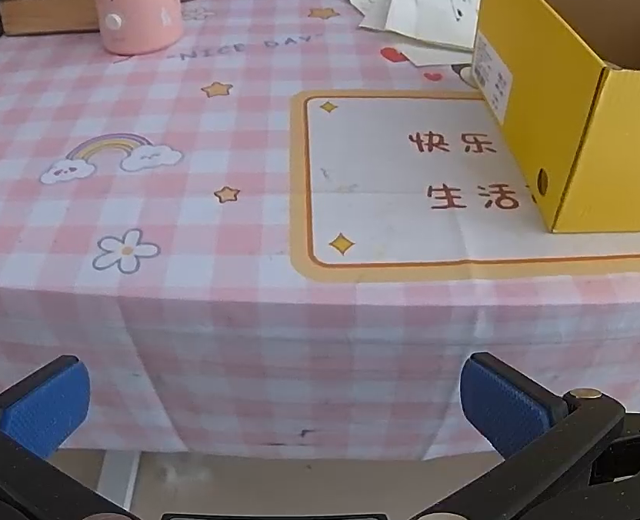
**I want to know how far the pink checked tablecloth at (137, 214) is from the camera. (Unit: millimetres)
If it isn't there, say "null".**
355

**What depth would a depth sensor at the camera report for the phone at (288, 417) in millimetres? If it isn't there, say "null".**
null

